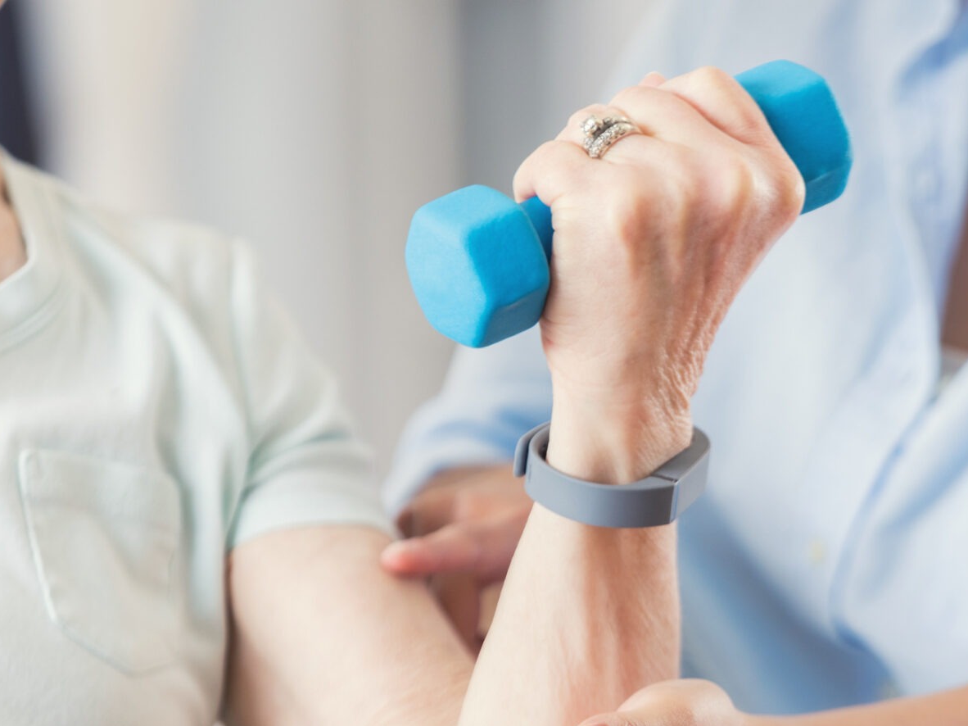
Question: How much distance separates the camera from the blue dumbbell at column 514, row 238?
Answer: Approximately 0.775 metres.

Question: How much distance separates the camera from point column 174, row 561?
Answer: Approximately 0.968 metres.

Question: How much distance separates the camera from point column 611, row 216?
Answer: Approximately 0.784 metres.

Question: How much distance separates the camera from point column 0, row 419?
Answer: Approximately 0.911 metres.

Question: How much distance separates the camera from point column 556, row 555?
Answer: Approximately 0.856 metres.

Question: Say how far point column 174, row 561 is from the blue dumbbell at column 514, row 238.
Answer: Approximately 0.294 metres.

